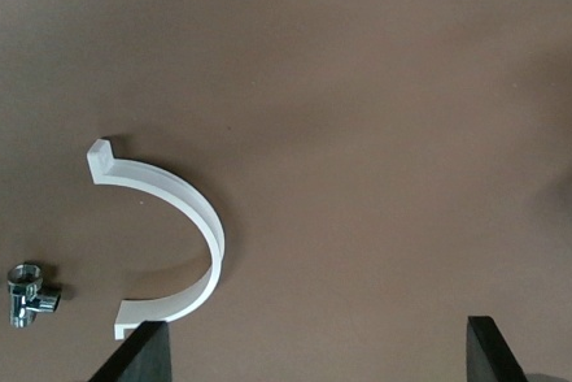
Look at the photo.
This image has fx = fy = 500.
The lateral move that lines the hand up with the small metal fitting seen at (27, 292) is 26cm to the left.
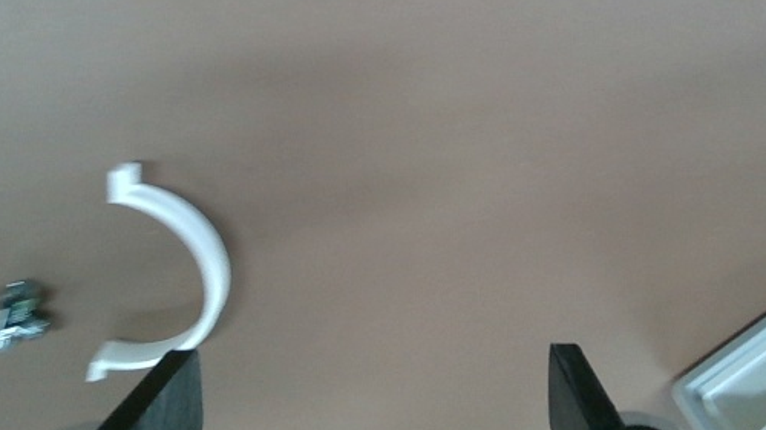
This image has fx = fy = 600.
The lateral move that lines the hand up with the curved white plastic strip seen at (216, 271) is 15cm to the left.
